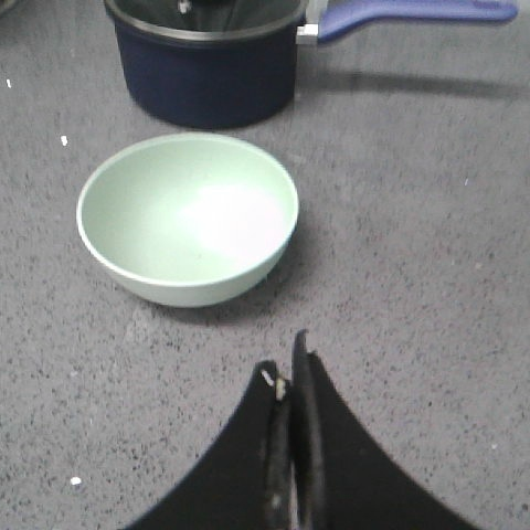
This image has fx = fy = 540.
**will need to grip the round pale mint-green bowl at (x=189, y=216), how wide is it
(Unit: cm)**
It's about 13.0 cm across.

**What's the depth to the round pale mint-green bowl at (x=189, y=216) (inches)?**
15.6 in or so.

